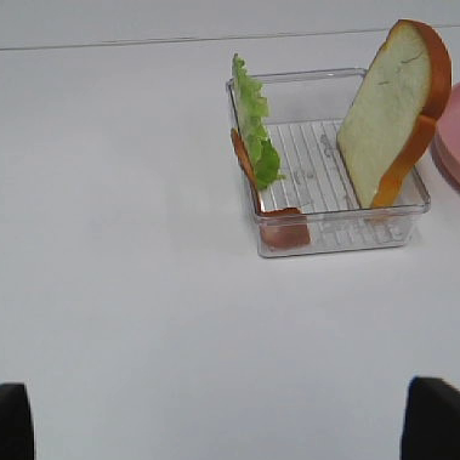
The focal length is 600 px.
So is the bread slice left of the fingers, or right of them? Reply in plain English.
For the bread slice, it's right.

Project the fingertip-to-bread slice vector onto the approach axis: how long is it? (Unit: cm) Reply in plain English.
Still 37.3 centimeters.

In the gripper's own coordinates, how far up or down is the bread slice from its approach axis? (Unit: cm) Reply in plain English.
Go 0.4 centimeters up.

